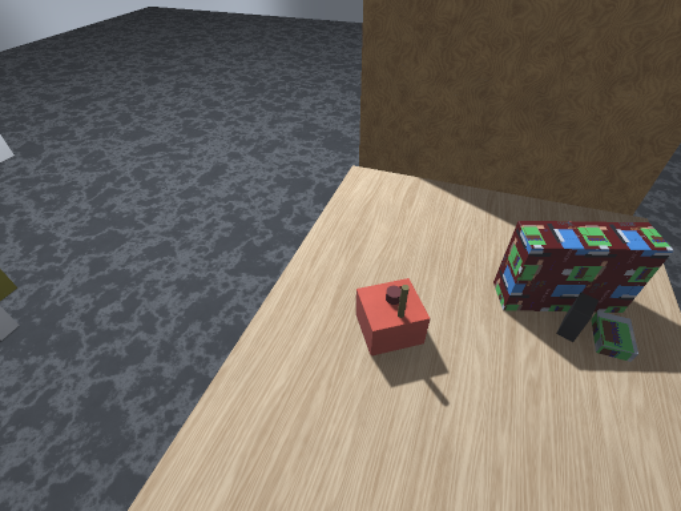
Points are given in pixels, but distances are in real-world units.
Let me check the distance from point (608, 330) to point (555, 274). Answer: 0.110 m
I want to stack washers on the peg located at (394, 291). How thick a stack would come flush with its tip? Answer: 0.016 m
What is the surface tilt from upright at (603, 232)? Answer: 90 degrees
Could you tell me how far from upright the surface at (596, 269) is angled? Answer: 0 degrees
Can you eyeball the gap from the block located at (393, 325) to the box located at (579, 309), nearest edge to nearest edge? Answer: 0.196 m
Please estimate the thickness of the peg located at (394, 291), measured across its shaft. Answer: 0.021 m
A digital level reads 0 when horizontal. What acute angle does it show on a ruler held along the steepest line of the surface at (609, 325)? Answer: 0 degrees
